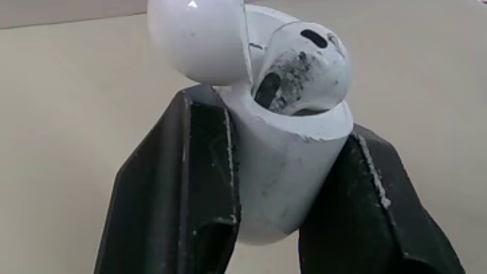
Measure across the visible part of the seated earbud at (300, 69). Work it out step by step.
Actual span: about 1.3 cm
Opposite edges: (262, 60), (350, 81)
Span in pixels = sqrt((350 - 262)^2 + (81 - 60)^2) = 90 px
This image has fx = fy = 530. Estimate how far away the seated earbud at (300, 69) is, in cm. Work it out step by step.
Distance = focal length * actual span / span in pixels = 530 * 1.3 / 90 = 7.7 cm
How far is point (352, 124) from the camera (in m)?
0.075
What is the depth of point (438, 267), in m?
0.062
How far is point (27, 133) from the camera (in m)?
0.230
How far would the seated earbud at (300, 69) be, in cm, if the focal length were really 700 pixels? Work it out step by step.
Distance = focal length * actual span / span in pixels = 700 * 1.3 / 90 = 10.1 cm
